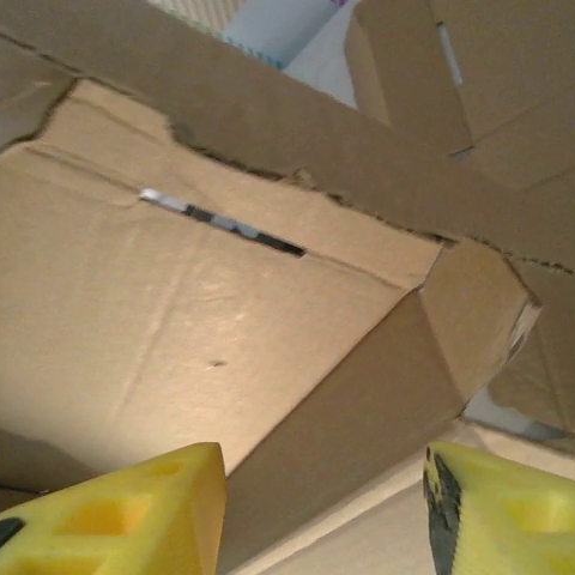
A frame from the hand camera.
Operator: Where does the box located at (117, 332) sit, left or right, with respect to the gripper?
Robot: To reach the box located at (117, 332), the hand has to go left.
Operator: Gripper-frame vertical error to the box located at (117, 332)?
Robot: The gripper's vertical error to the box located at (117, 332), expressed in its own frame, is 3.1 centimeters down.
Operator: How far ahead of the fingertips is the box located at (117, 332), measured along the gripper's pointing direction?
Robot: The fingertips would draw level with the box located at (117, 332) after a forward move of 10.1 centimeters.
